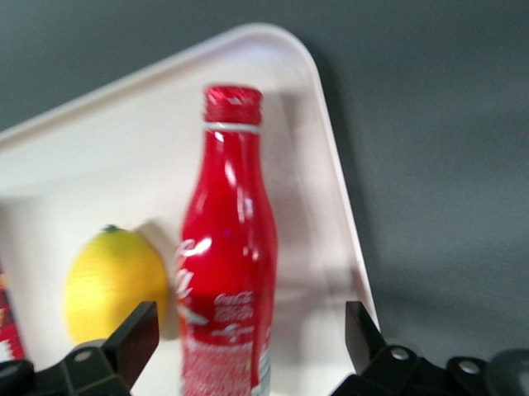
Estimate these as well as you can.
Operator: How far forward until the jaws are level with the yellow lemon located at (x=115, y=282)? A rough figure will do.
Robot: 15 mm
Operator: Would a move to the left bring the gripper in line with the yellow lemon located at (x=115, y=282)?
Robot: yep
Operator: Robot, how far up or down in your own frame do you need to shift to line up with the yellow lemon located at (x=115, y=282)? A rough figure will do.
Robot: 6 mm up
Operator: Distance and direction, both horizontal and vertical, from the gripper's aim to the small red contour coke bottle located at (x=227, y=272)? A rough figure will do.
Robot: 9 mm to the left, 21 mm up
